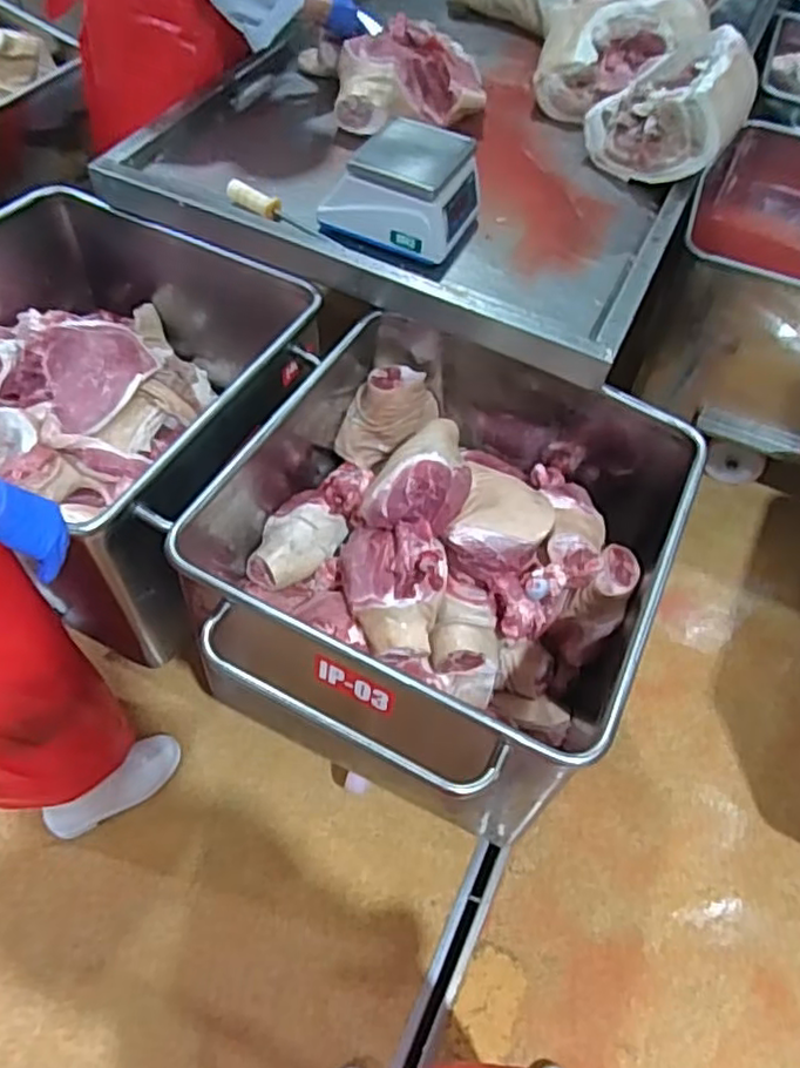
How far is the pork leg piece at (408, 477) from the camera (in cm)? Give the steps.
Endpoints: (451, 420), (374, 528)
Physical span ~ 22.1 cm
Apparent span = sqrt((451 - 374)**2 + (528 - 420)**2) = 133 px
Focal length ~ 740 px
Depth = focal length * physical span / apparent span = 740 * 22.1 / 133 = 123.0 cm
